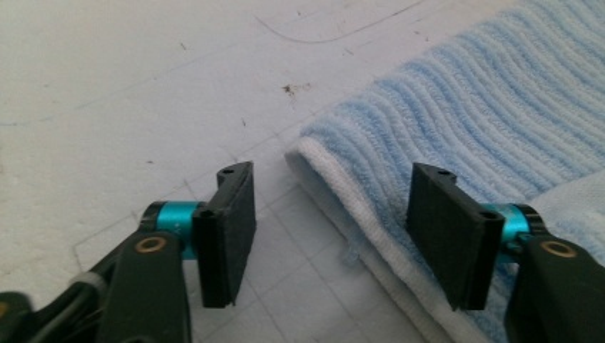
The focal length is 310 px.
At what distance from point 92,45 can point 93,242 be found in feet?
0.330

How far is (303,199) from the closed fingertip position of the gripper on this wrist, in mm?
10

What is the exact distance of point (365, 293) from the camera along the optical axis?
99mm

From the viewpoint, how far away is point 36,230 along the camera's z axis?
0.101 meters

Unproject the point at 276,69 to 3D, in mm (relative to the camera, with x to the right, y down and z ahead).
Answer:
(-13, -49, 147)

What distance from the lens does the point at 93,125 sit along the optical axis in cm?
12.3

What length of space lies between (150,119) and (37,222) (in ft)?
0.171

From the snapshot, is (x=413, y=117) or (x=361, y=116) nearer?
(x=361, y=116)

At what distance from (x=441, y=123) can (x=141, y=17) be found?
0.156 metres

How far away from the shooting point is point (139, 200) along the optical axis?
0.357 ft

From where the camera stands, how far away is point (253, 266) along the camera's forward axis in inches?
3.95

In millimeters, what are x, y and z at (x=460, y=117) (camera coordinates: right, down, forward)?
(68, -23, 133)

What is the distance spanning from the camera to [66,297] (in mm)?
60

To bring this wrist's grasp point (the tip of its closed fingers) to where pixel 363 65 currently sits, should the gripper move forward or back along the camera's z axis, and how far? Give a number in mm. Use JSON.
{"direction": "forward", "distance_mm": 40}

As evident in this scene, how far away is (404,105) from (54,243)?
5.26 inches

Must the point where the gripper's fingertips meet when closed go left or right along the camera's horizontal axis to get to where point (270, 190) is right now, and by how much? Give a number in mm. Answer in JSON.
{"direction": "left", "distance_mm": 21}

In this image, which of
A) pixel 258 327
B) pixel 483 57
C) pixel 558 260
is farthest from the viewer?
pixel 483 57

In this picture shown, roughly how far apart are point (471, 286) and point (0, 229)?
5.48 inches

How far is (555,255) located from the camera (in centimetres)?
6.2

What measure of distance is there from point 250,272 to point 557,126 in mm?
147

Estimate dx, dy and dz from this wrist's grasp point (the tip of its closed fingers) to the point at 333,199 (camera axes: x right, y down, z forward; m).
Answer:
(0.001, 0.002, -0.003)

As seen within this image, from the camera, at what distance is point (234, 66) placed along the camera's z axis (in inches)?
5.75

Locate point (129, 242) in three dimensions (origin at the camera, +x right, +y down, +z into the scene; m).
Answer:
(-0.037, 0.015, 0.066)

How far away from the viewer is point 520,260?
0.068m

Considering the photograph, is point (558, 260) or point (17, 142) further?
point (17, 142)

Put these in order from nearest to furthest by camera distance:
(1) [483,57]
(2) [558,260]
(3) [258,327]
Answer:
1. (2) [558,260]
2. (3) [258,327]
3. (1) [483,57]

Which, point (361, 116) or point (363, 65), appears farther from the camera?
point (363, 65)
